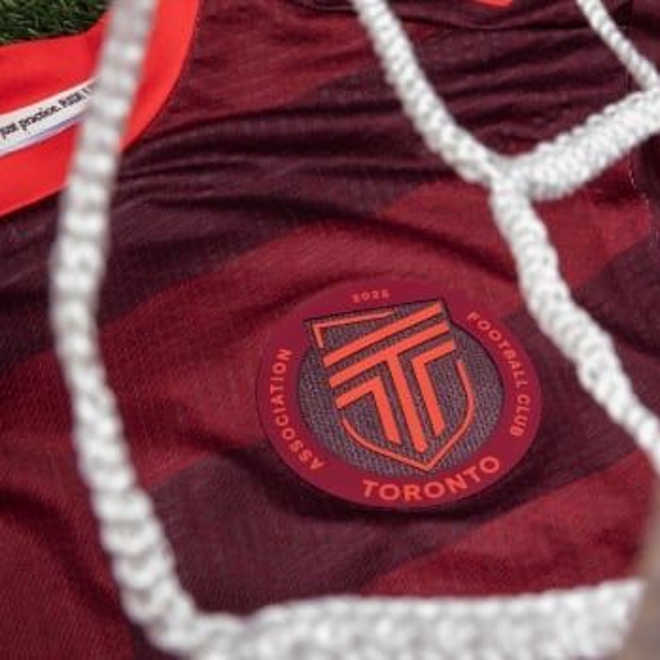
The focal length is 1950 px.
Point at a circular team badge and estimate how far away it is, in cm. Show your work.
Pixel: (398, 396)
Edge pixels: (261, 377), (538, 415)
Apparent size = √((538 − 261)² + (415 − 377)²) = 280 px
Physical size ≈ 7.9 cm
Distance from the camera = focal length × physical size / apparent size = 1950 × 7.9 / 280 = 55.0 cm
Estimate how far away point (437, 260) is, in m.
0.58
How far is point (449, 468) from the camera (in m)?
0.55
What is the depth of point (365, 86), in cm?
58.7
